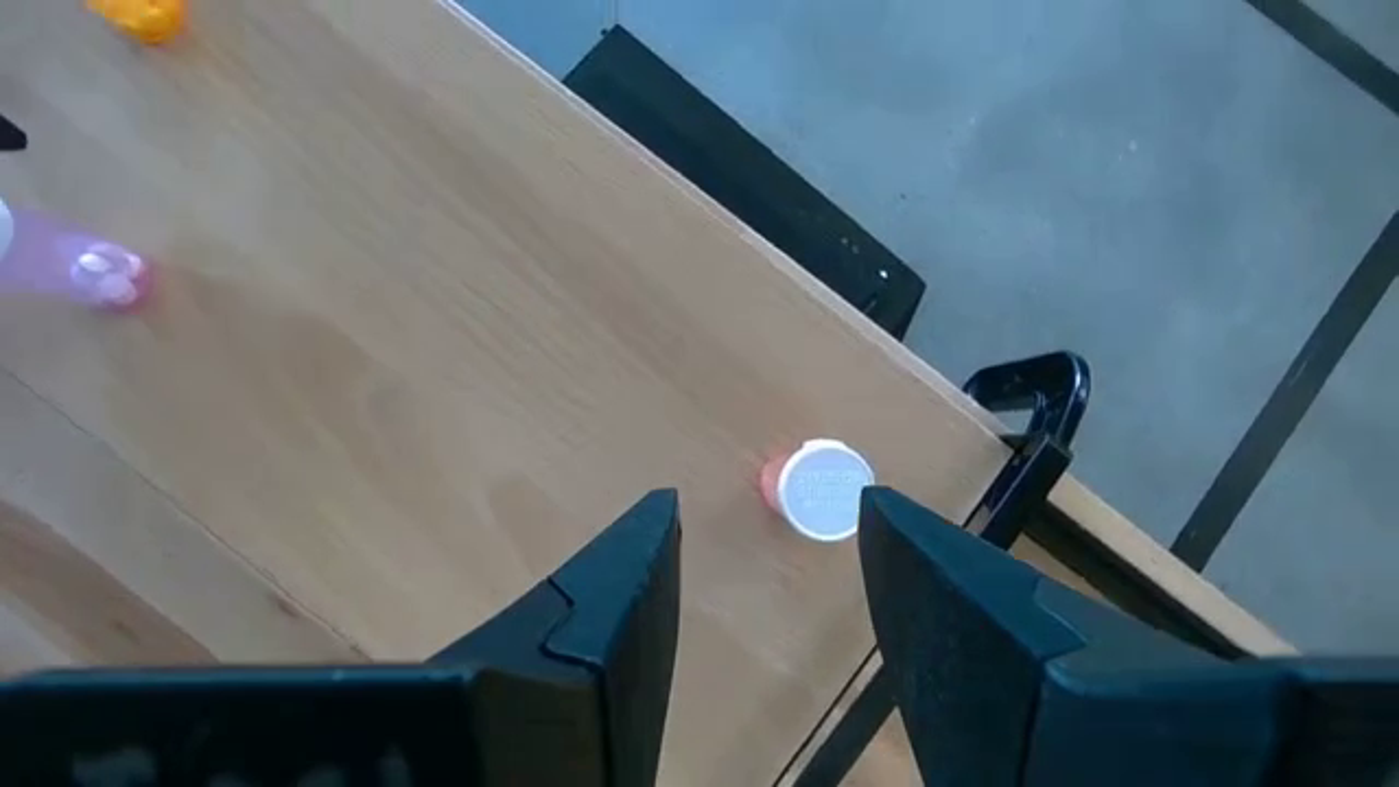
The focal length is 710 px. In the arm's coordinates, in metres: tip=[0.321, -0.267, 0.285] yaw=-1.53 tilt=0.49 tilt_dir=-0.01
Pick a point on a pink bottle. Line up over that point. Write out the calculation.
Pink bottle: pixel (60, 263)
Going straight down, the gripper lands at: (731, 498)
Offset right in the image ≈ -0.233 m
Offset up in the image ≈ 0.081 m
Image right, in the arm's axes = (cos(yaw), sin(yaw)) = (cos(-1.53), sin(-1.53)) = (0.041, -0.999)
Image up, in the arm's axes = (-sin(yaw), cos(yaw)) = (0.999, 0.041)
Move = offset right * image right + offset up * image up = -0.233 * (0.041, -0.999) + 0.081 * (0.999, 0.041) = (0.071, 0.236) m
Goal = tip + move = (0.321, -0.267) + (0.071, 0.236) = (0.392, -0.031) m
Length of the move = sqrt(0.071^2 + 0.236^2) = 0.246 m
Lined up before moving (within 0.02 m)? 0.246 >= 0.02, so no
